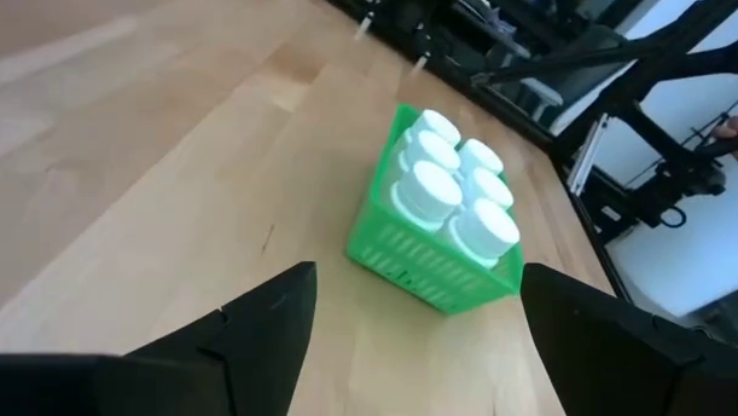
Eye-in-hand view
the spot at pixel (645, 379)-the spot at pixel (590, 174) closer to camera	the spot at pixel (645, 379)
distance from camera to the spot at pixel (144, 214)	19.0cm
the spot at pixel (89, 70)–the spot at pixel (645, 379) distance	29.8cm
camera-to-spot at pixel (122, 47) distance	26.9cm
